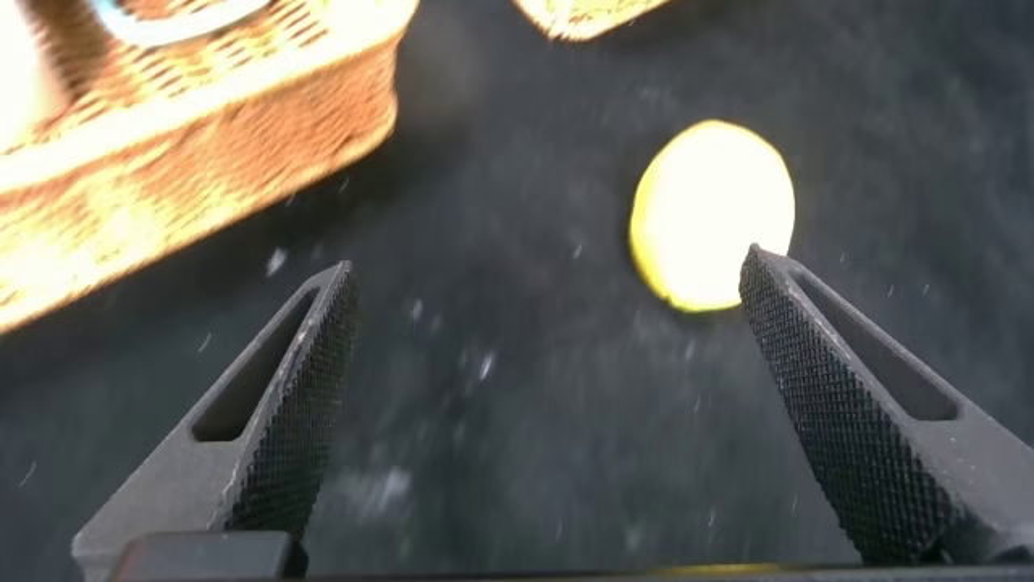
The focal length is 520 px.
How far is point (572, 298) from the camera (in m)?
0.23
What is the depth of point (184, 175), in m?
0.16
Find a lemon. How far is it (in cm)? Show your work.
Pixel: (713, 214)
Opposite edges: (646, 283), (773, 147)
Size in the image = √((773 − 646)² + (283 − 147)²) = 186 px
Actual size ≈ 7.8 cm
Depth = focal length × actual size / size in the image = 520 × 7.8 / 186 = 21.8 cm
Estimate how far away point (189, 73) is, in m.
0.21
